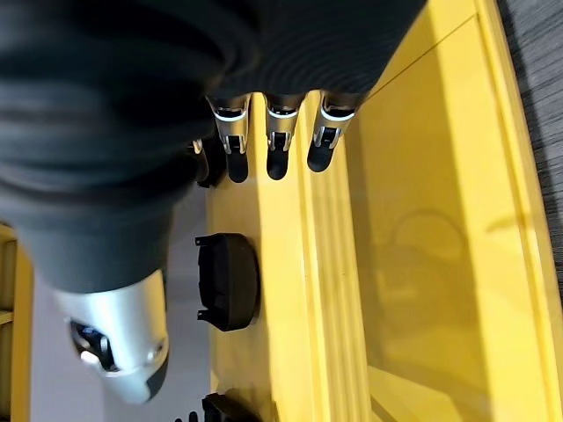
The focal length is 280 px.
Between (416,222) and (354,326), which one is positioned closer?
(354,326)

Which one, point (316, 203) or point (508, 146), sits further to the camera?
point (508, 146)

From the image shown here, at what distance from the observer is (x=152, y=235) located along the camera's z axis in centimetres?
7.2

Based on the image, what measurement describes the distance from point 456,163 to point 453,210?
0.237ft

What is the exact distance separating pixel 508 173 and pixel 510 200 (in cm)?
3.7

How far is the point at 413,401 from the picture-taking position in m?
0.47

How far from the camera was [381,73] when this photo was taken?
0.253 ft

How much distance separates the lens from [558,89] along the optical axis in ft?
1.39

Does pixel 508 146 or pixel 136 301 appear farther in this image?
pixel 508 146

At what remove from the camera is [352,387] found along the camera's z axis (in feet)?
0.67

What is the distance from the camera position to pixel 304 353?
21.3cm

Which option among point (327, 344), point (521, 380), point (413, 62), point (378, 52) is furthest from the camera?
point (413, 62)

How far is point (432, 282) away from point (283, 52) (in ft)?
1.59

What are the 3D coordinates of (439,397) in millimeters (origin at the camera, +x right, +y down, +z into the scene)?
(268, 270, 437)

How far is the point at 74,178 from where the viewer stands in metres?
0.06

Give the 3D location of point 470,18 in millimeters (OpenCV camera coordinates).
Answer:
(307, -314, 419)

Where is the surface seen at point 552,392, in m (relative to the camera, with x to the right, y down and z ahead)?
(0.342, 0.201, 0.326)

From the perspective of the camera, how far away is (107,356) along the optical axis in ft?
0.28

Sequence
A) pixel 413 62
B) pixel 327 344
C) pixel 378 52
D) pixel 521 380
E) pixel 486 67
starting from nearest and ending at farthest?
pixel 378 52
pixel 327 344
pixel 521 380
pixel 486 67
pixel 413 62

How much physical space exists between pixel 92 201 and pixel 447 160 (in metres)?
0.50

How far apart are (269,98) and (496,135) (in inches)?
16.56

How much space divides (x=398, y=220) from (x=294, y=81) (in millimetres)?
490

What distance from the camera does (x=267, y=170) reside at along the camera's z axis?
0.512ft
